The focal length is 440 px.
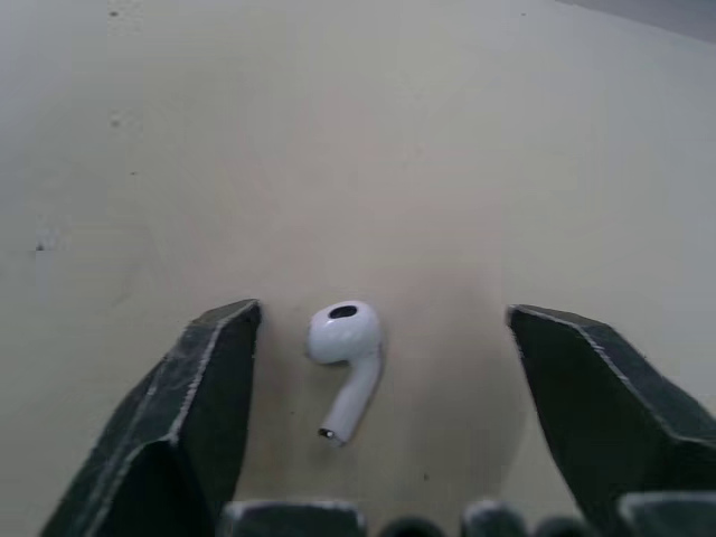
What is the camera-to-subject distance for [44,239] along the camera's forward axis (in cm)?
11.8

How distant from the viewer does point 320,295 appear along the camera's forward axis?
0.123m

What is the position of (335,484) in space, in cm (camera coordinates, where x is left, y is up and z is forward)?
(0.6, -5.1, 10.3)

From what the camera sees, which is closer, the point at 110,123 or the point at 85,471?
the point at 85,471

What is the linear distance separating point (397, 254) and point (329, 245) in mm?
21

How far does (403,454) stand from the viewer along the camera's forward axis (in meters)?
0.107

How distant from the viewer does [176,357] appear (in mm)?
69

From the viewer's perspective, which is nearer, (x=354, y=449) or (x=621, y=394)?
(x=621, y=394)

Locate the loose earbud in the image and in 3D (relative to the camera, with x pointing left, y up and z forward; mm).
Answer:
(352,333), at (2, -16, 106)

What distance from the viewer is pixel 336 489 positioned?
102mm

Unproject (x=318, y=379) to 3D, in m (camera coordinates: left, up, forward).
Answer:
(0.011, -0.028, 0.112)

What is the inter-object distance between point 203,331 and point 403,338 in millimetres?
60

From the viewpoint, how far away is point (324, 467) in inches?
4.09

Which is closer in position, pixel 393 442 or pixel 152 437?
pixel 152 437

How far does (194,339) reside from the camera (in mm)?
73

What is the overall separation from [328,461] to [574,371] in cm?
6.0

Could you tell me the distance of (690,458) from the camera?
0.057 m

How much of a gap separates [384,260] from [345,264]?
0.040ft
